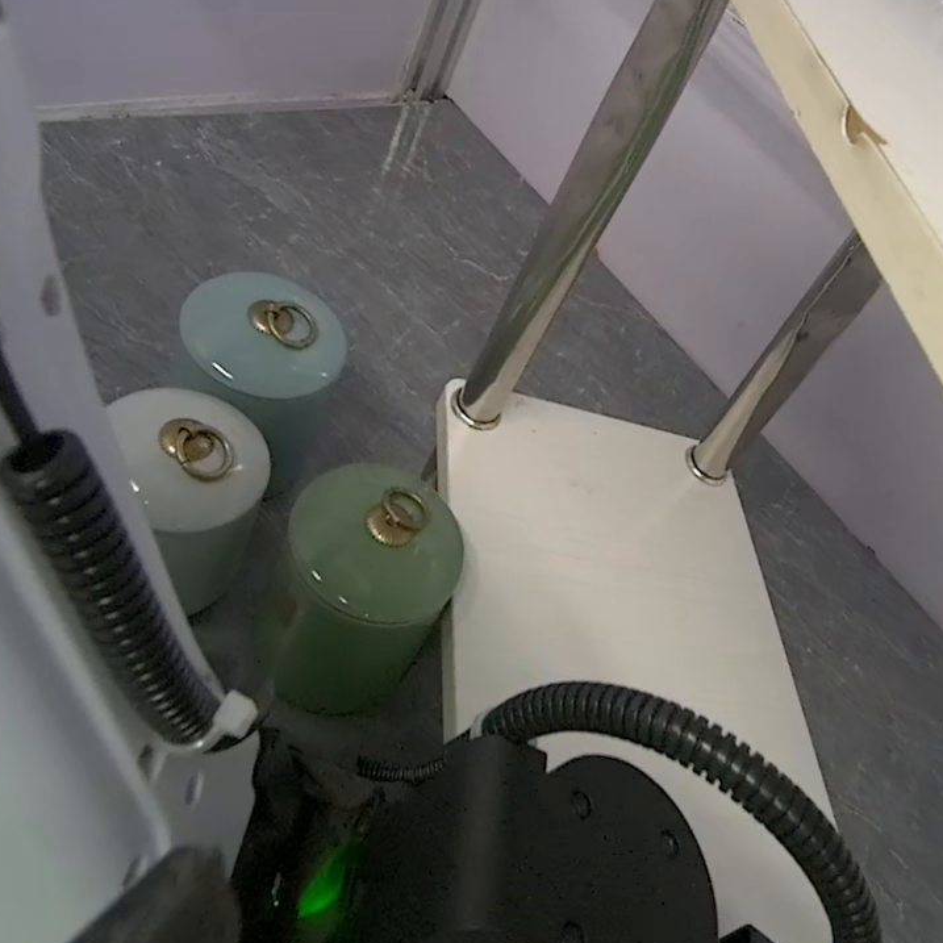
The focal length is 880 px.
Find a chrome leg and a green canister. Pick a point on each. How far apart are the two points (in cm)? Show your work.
Chrome leg: at (683, 16), depth ~ 36.2 cm
Green canister: at (375, 547), depth ~ 39.1 cm
Difference across the image ~ 24.6 cm
Depth difference = 39.1 - 36.2 = 2.9 cm
Distance = sqrt(difference across the image**2 + depth difference**2) = sqrt(24.6**2 + 2.9**2) = 24.8 cm
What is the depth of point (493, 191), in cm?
80.2
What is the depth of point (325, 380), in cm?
44.0
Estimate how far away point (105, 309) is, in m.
0.516
